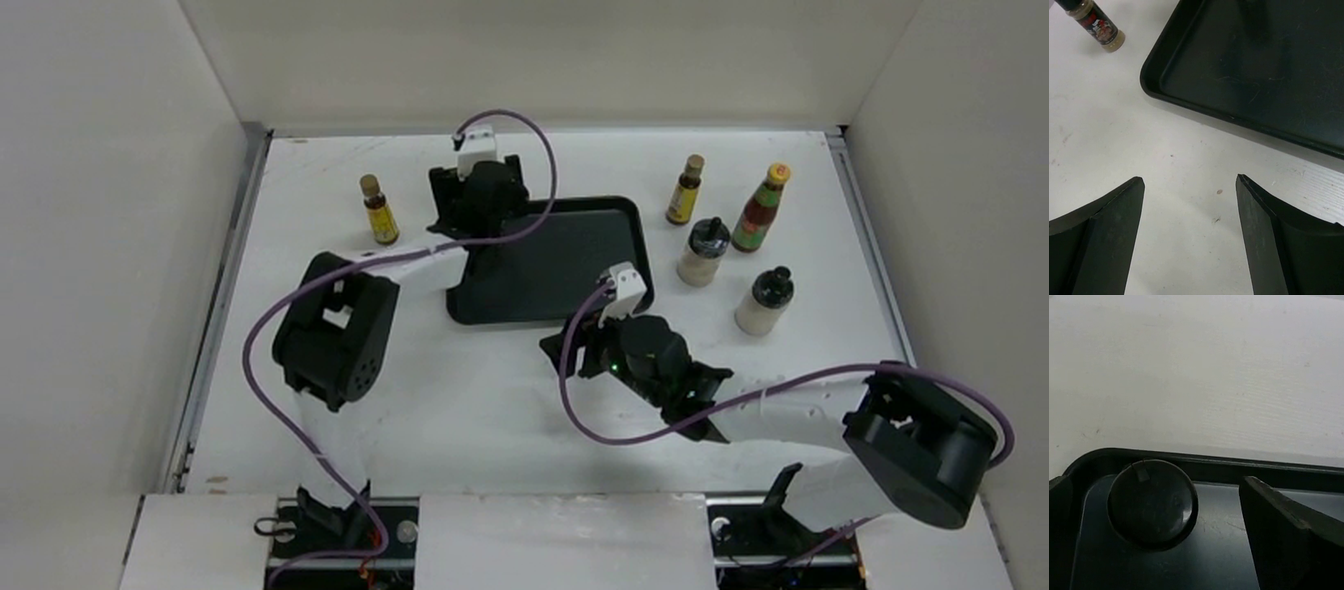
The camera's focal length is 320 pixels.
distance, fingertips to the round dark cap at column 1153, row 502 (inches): 0.4
